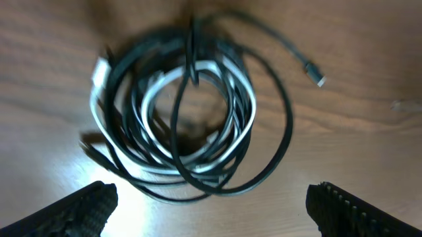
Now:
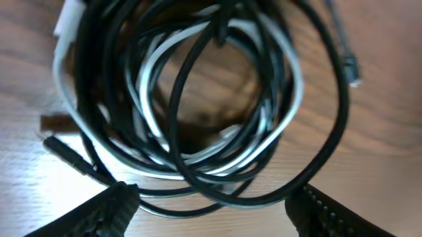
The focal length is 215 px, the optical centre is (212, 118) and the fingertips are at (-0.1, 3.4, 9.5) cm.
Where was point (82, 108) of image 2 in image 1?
[107, 128]
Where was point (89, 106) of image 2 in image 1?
[112, 127]
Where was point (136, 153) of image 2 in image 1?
[143, 156]
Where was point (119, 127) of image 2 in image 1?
[131, 139]
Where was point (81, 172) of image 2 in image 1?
[107, 170]
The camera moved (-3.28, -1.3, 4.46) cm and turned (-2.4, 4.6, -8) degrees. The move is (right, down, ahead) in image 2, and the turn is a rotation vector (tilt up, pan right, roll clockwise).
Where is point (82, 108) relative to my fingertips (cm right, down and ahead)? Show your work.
Match in image 1: (107, 128)
Lens distortion: small
Without the rotation = (107, 128) rotated by (2.4, -4.6, 8) degrees = (85, 103)
Parallax in y = 103 - 108 = -5 px, too small to triangulate
Depth ≈ 9.8 cm
Right of the camera = (x - centre x) × depth / focal length = (82 - 212) × 9.8 / 215 = -5.9 cm
Down from the camera = (y - centre y) × depth / focal length = (108 - 118) × 9.8 / 215 = -0.5 cm
From the fingertips = (right, down, depth) - fingertips = (-5.9, -0.5, 9.8) - (-0.1, 3.4, 9.5) = (-5.8, -3.9, 0.3) cm
Is that point where the fingertips would close? no
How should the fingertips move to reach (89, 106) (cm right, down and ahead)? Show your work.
Match in image 1: (112, 127)
Lens distortion: small
Without the rotation = (112, 127) rotated by (2.4, -4.6, 8) degrees = (90, 102)
Parallax in y = 102 - 106 = -4 px, too small to triangulate
Depth ≈ 10.0 cm
Right of the camera = (x - centre x) × depth / focal length = (89 - 212) × 10.0 / 215 = -5.7 cm
Down from the camera = (y - centre y) × depth / focal length = (106 - 118) × 10.0 / 215 = -0.6 cm
From the fingertips = (right, down, depth) - fingertips = (-5.7, -0.6, 10.0) - (-0.1, 3.4, 9.5) = (-5.6, -4.0, 0.5) cm
Is that point where the fingertips would close? no
